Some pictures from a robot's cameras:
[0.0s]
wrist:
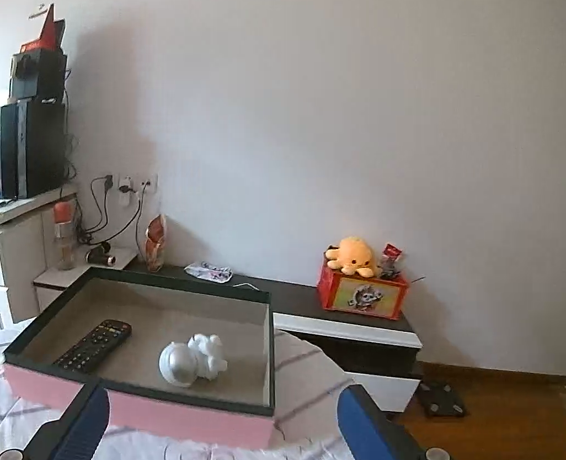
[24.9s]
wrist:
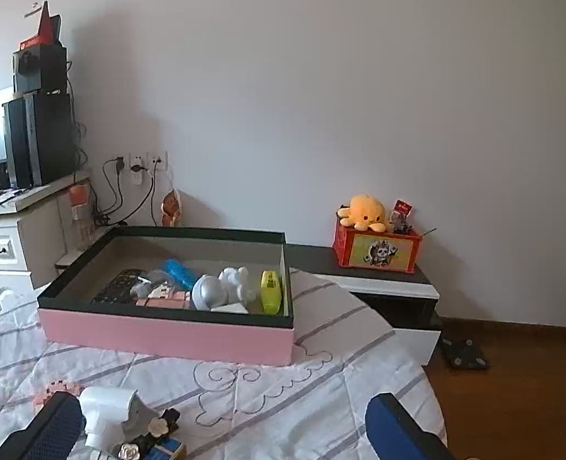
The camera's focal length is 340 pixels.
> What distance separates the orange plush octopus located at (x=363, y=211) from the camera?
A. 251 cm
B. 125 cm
B
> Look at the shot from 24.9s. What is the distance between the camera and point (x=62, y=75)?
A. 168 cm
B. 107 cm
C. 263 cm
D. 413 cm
B
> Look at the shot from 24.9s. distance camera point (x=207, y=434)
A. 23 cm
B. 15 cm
A
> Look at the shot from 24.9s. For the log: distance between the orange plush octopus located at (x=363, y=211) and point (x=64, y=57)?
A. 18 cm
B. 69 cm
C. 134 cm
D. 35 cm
C
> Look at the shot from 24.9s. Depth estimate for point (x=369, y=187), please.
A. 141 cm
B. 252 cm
A
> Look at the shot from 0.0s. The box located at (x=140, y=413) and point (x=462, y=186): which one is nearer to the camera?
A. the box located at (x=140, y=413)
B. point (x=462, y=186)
A
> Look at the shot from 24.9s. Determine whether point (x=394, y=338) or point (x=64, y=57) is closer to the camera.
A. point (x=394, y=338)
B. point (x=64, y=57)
A
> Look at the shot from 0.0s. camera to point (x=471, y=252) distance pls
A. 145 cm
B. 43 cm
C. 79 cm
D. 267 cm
A
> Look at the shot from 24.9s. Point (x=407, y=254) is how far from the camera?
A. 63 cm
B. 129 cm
B
